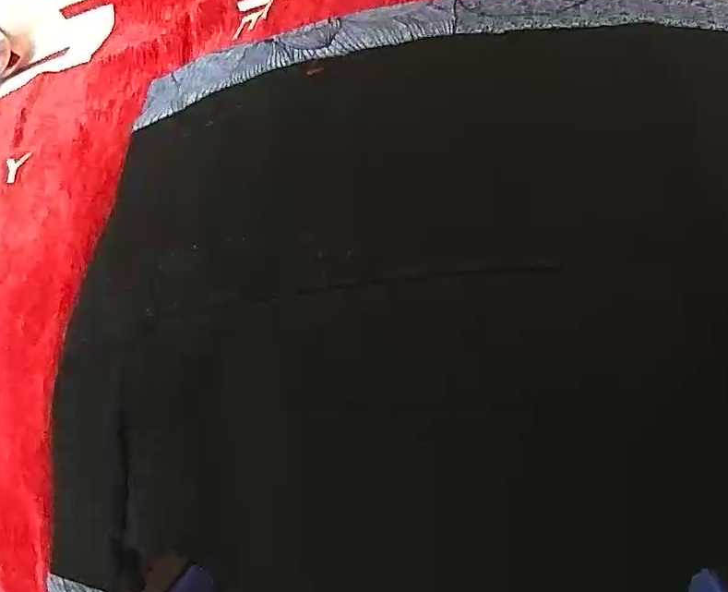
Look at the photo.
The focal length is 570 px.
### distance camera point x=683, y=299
6.5 inches

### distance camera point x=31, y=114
15.0 inches

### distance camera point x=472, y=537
6.2 inches

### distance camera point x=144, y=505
7.8 inches

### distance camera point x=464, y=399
6.9 inches

